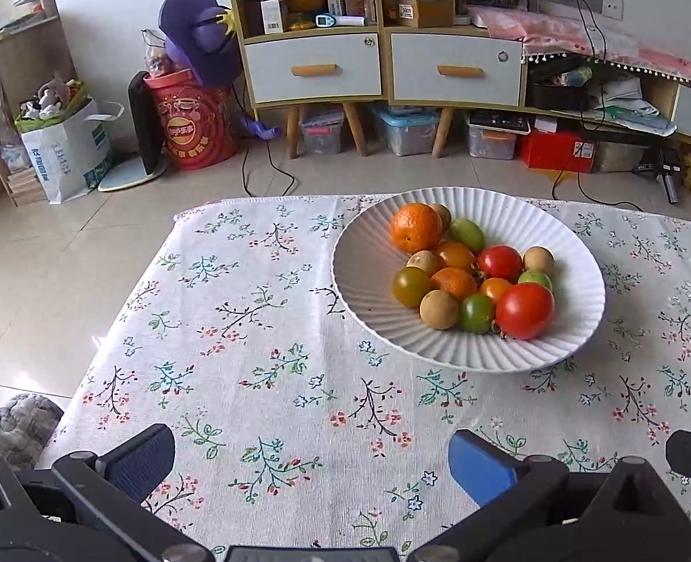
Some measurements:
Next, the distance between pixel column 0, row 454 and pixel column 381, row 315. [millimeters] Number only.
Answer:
300
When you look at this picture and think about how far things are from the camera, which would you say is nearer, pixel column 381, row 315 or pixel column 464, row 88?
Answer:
pixel column 381, row 315
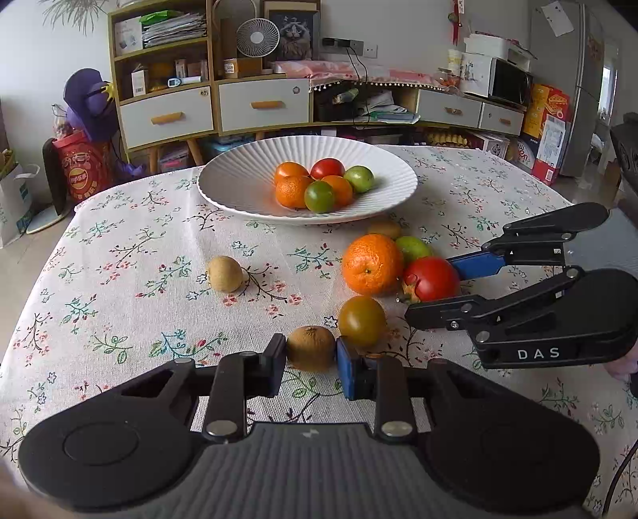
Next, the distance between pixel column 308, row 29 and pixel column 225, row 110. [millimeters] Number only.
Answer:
605
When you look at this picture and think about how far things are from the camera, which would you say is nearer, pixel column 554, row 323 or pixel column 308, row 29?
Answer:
pixel column 554, row 323
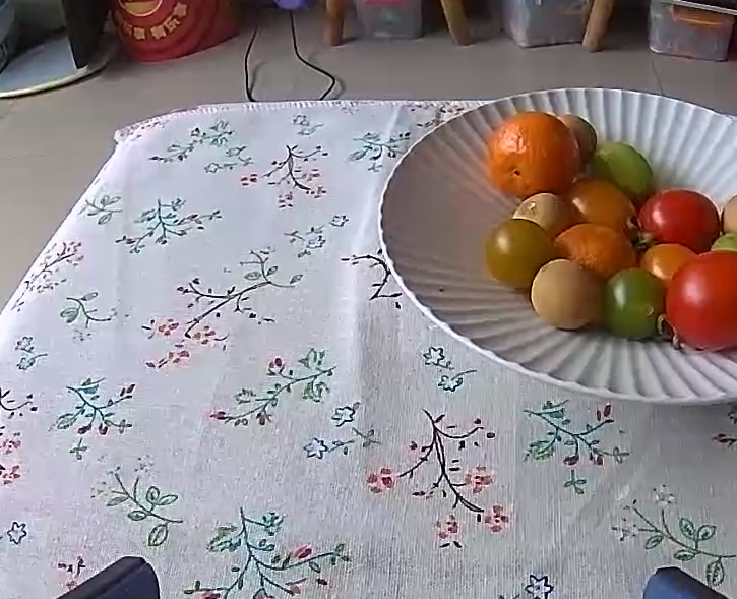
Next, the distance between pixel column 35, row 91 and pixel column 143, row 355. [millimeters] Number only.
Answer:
1218
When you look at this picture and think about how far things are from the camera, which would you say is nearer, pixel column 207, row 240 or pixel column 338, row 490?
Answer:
pixel column 338, row 490
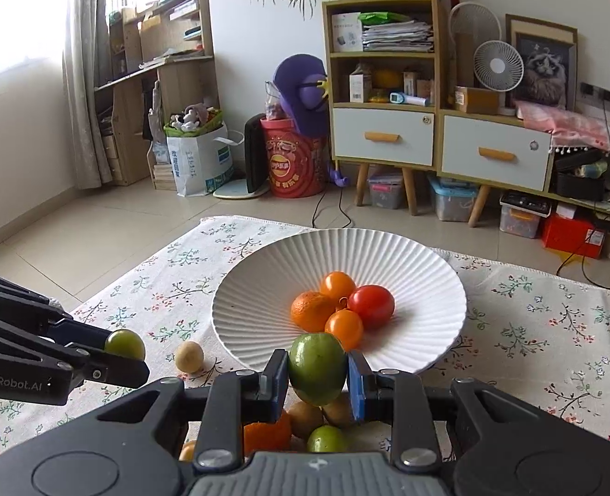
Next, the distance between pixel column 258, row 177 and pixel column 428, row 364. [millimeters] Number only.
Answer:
1369
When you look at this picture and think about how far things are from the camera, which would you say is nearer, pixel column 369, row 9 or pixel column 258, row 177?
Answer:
pixel column 369, row 9
